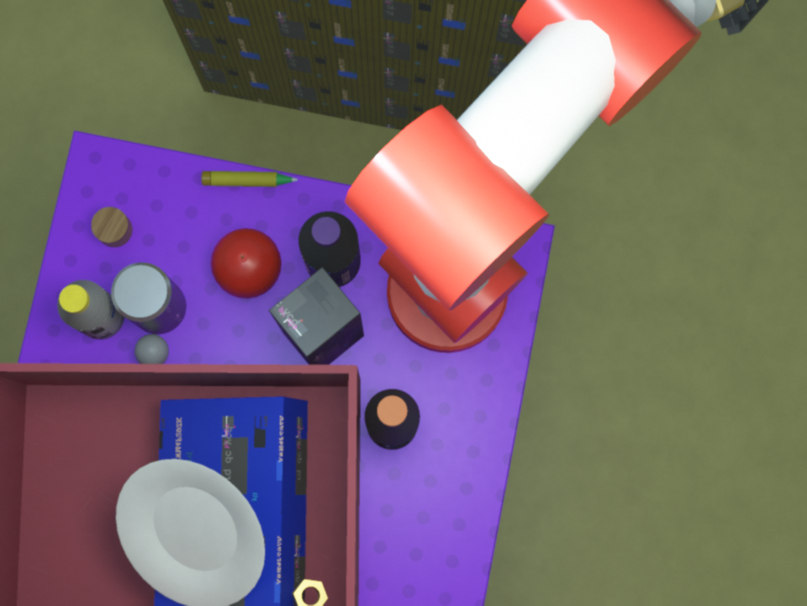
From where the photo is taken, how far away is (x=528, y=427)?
2.38 meters

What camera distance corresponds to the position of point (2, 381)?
1.51 metres

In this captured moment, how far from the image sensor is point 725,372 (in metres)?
2.40

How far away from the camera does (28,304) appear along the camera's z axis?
7.888 feet

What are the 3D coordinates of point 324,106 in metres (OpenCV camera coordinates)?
(-0.137, -0.343, 2.402)

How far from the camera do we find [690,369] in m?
2.40

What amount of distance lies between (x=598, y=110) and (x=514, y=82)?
0.08 metres

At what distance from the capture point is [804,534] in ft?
7.73

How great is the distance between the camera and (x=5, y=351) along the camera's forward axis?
239.2cm

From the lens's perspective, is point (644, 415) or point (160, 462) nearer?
point (160, 462)

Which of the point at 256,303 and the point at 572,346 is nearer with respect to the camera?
the point at 256,303

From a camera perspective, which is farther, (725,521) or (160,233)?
(725,521)

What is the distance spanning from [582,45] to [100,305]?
66.6cm

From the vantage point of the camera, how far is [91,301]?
1.50 m

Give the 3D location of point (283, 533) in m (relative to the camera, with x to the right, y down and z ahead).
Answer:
(-0.129, 0.248, 1.480)

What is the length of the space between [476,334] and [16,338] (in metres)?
1.11

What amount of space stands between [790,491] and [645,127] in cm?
68.6
